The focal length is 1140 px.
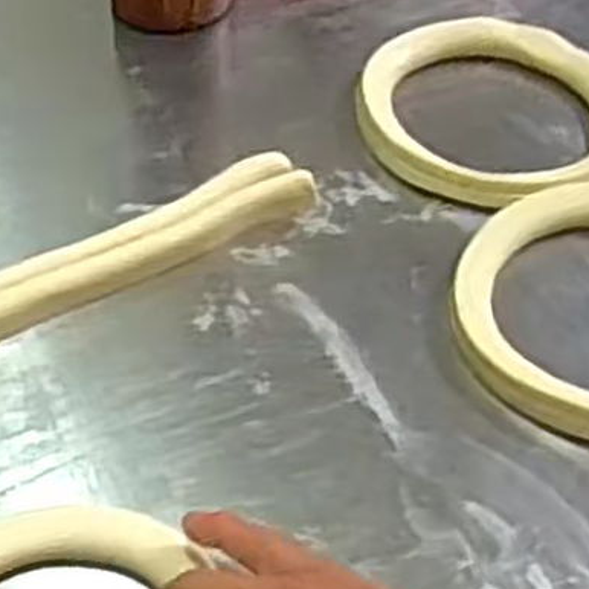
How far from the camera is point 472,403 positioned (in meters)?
0.53

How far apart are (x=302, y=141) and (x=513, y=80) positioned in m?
0.14

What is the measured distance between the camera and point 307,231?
0.61m

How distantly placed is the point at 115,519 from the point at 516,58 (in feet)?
1.31

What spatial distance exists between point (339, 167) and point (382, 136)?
3.0cm

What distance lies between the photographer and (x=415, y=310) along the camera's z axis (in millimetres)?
565

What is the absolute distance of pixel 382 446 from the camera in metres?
0.51

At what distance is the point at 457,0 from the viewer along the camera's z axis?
0.77m

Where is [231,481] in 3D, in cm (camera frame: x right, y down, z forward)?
(-2.7, 8.1, 49.5)

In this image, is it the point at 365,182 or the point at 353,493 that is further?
the point at 365,182

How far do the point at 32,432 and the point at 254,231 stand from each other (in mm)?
165

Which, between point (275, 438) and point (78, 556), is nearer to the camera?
point (78, 556)

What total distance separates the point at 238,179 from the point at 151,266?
7.1cm

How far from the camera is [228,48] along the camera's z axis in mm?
756

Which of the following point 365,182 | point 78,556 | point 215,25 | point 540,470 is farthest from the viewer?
point 215,25

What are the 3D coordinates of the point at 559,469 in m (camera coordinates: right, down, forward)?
(0.117, 0.077, 0.503)

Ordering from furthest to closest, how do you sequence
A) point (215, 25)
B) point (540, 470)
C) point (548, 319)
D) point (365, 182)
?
1. point (215, 25)
2. point (365, 182)
3. point (548, 319)
4. point (540, 470)

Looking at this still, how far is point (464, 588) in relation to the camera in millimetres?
458

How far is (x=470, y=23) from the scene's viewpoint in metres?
0.71

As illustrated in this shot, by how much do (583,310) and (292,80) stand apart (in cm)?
25.6

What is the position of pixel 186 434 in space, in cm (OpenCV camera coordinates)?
(-4.9, 6.3, 51.8)

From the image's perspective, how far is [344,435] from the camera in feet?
1.68

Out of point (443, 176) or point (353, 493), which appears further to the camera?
point (443, 176)
